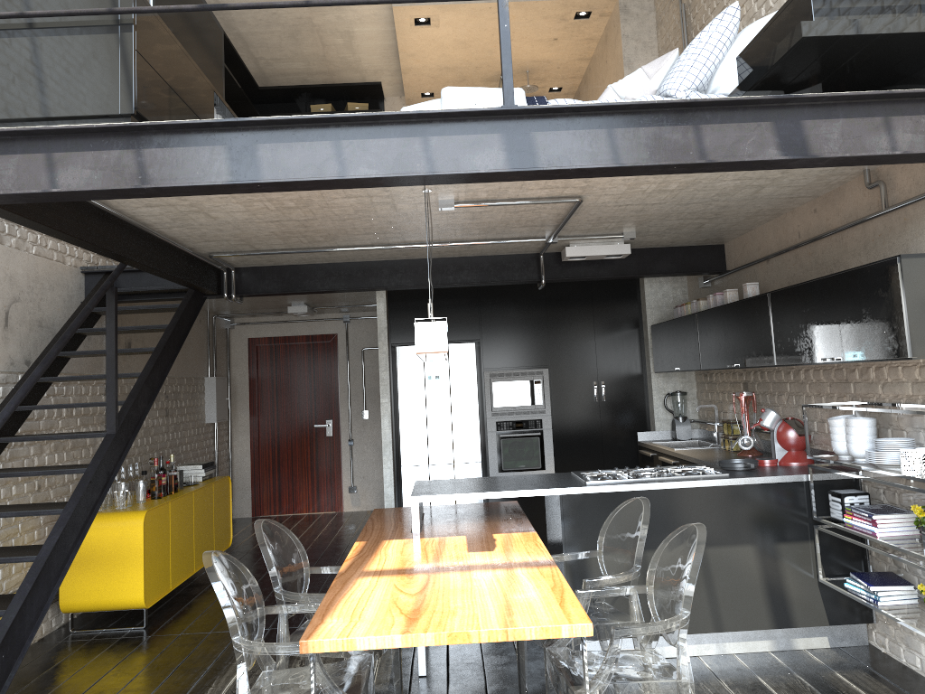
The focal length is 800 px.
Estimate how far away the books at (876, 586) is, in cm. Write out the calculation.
Edges: (845, 586), (914, 587)
Physical span ≈ 33.4 cm
Span in pixels = sqrt((914 - 845)^2 + (587 - 586)^2) = 69 px
Depth = focal length * physical span / span in pixels = 800 * 33.4 / 69 = 387.2 cm
